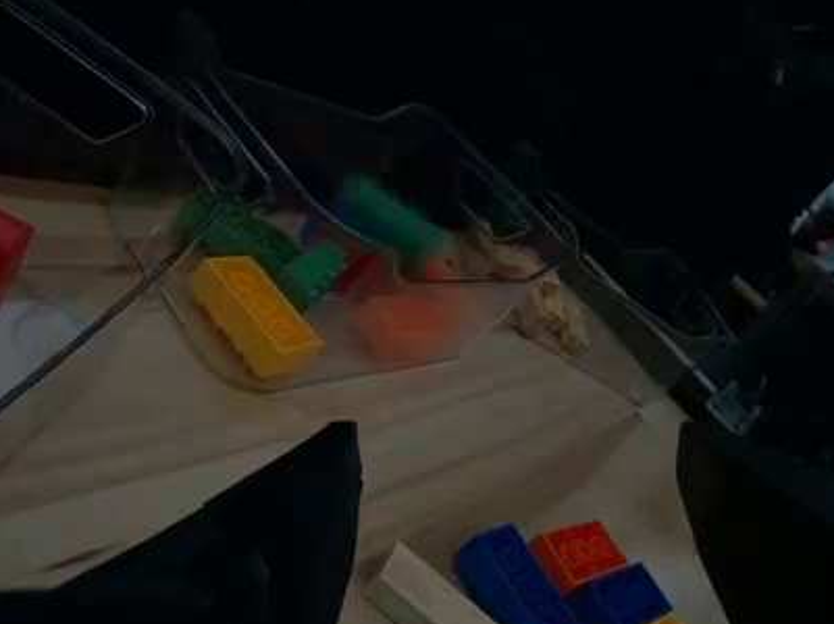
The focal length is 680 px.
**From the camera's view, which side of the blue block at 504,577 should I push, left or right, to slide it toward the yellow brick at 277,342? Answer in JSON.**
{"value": "right"}

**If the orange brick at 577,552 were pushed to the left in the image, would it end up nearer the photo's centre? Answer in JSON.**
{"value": "yes"}

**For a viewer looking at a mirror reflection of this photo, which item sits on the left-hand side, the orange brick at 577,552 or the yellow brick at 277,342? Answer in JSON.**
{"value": "the orange brick"}

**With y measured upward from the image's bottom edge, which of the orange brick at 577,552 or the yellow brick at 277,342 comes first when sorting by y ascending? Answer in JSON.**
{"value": "the orange brick"}

